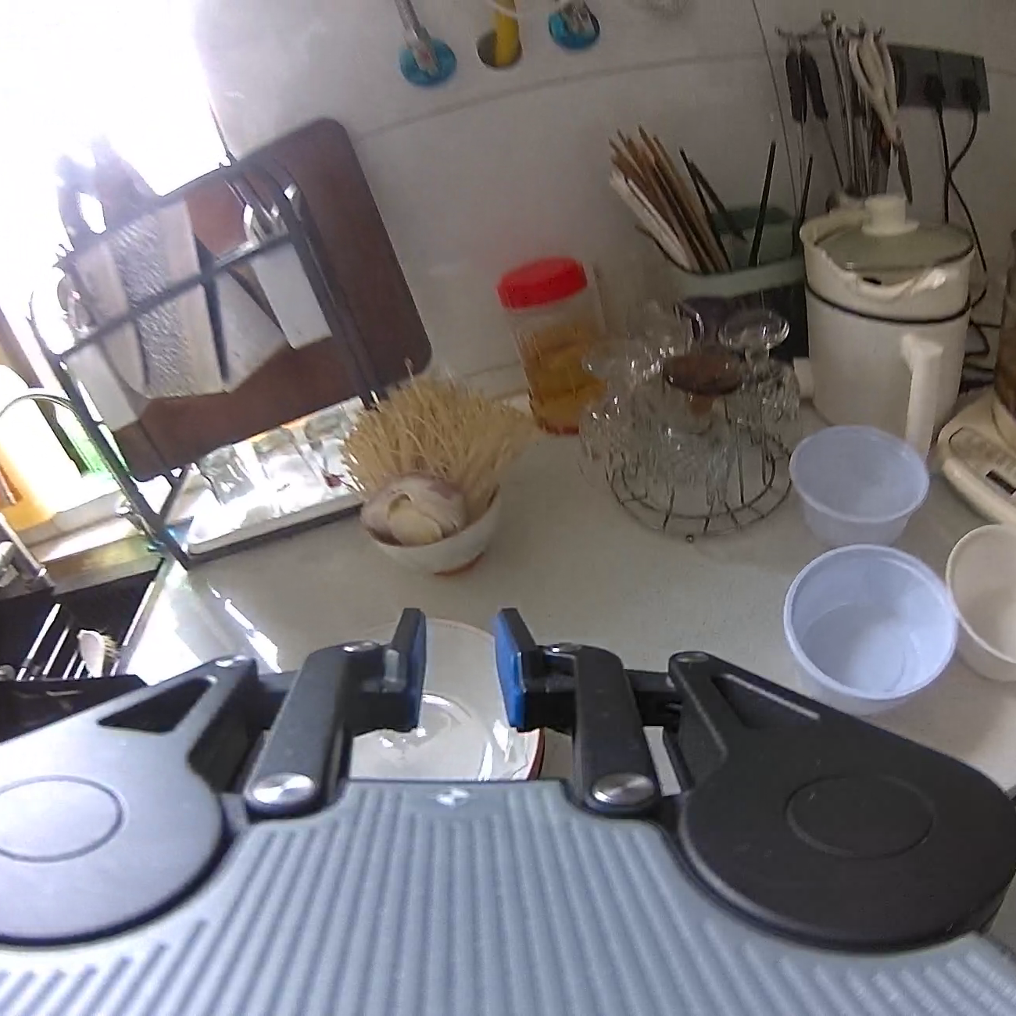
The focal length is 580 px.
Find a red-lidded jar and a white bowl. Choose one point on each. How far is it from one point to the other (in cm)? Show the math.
Red-lidded jar: at (548, 301), depth: about 54.0 cm
White bowl: at (869, 615), depth: about 31.6 cm
Difference in the image plane: about 33.1 cm
Depth difference = 54.0 - 31.6 = 22.4 cm
Distance = sqrt(difference in the image plane^2 + depth difference^2) = sqrt(33.1^2 + 22.4^2) = 40.0 cm
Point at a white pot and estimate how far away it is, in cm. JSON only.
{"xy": [886, 337], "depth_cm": 36.6}
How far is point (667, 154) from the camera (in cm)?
48.3
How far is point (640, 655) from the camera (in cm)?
36.8
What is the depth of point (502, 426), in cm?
46.7
